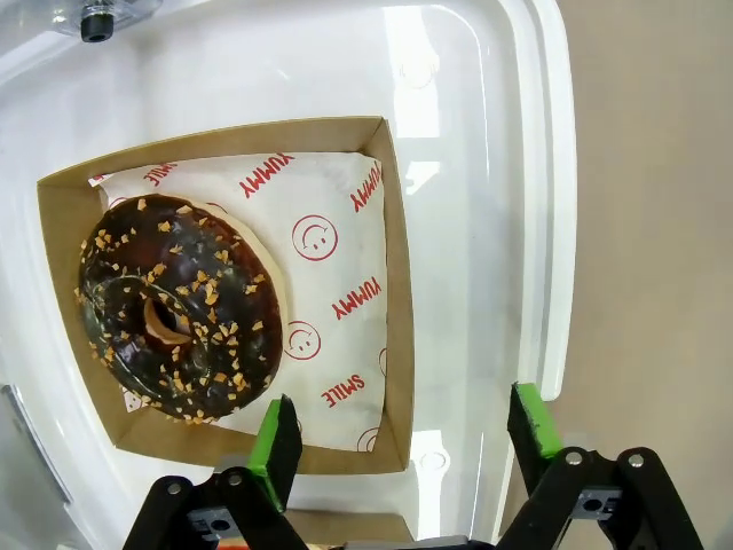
Say how far point (675,252) is from point (448,343). [mm] About 119 mm apart.
Next: point (333,127) or point (475,513), which is closer to the camera? Pretty sure it's point (333,127).
From where this photo was taken, how far away is point (325,46)? [mm] Maybe 136 mm.
How far from the camera would you say point (675,252) is? [mm] Maybe 157 mm.
Which is closer to where the photo was taken from, point (250,292) or point (448,343)? It's point (250,292).
Guess how far point (284,295) is from the lens. [mm] 156 mm, roughly.
